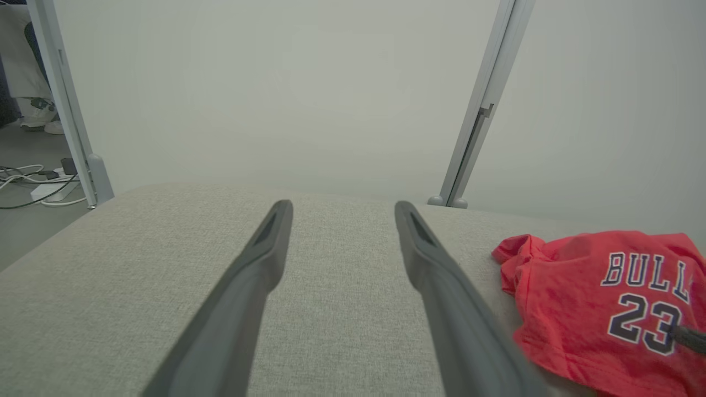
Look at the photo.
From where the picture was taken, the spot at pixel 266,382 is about 0.186 metres away.
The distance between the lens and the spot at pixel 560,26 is 0.552 metres.
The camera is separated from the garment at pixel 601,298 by 0.188 metres.
